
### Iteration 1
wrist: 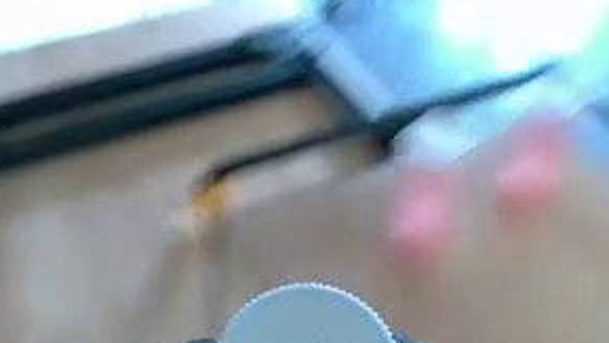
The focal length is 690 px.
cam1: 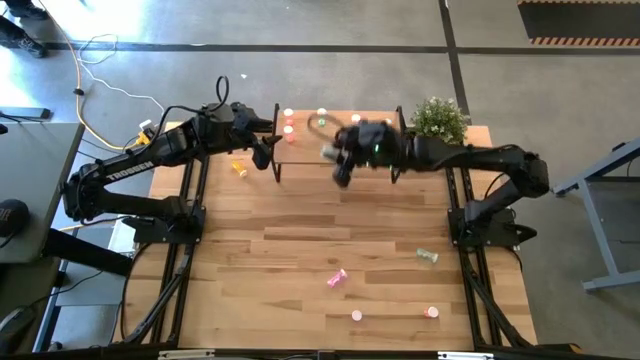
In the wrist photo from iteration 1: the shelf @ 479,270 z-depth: 31.5 cm
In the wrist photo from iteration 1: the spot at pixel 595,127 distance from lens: 207.0 cm

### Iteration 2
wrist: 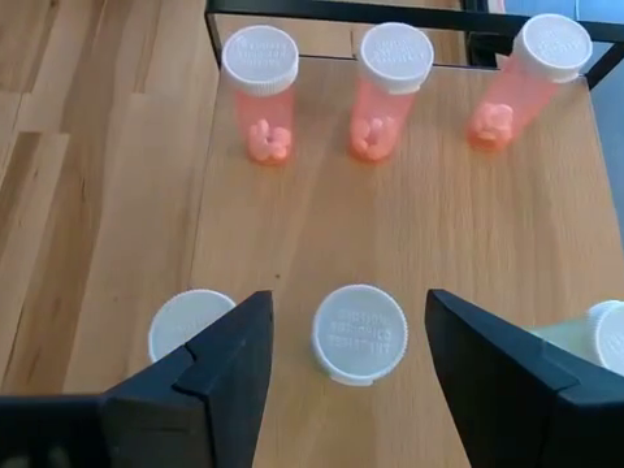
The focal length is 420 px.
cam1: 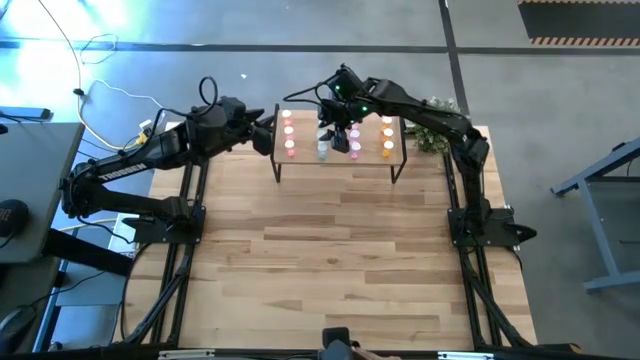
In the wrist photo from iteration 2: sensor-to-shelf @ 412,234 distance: 19.3 cm
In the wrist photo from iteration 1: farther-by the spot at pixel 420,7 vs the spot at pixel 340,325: 242.1 cm
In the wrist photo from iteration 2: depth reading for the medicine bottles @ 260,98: 15.2 cm
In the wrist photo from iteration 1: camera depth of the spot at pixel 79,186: 54.6 cm
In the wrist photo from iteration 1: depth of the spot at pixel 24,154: 55.5 cm
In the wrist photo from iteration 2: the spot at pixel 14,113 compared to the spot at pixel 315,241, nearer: the spot at pixel 315,241
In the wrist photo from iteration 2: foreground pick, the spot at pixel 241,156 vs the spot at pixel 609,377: the spot at pixel 609,377
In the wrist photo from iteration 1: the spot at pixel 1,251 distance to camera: 49.0 cm
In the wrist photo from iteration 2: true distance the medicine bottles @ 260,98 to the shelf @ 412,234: 9.1 cm
